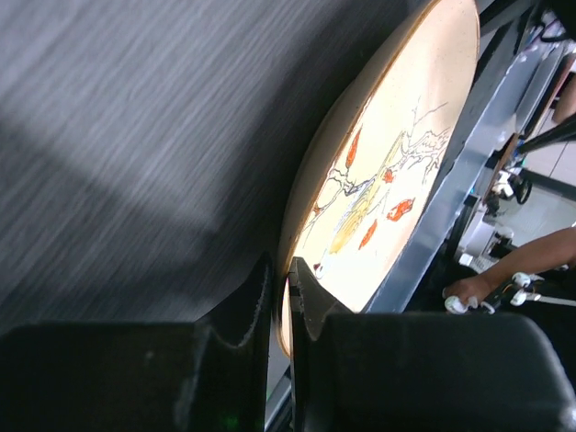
Seen from the camera, the point at 7,265 lies at a depth of seventy-five millimetres.
In the real scene, the point at 393,51 and the point at 351,189 are separated by seventy-five millimetres, point to point.
From where the picture was taken, the point at 62,56 is about sixty-six millimetres away.
The estimated depth of the point at 27,404 from the camera is thirty millimetres.
Seen from the camera, the point at 431,117 lies at a depth of two hundred seventeen millimetres.
The point at 7,265 and the point at 431,117 are two hundred fifteen millimetres apart.
The camera is separated from the point at 324,60 by one hundred thirty-seven millimetres.
The distance from the camera to the point at 351,189 comes out to one hundred eighty-six millimetres.
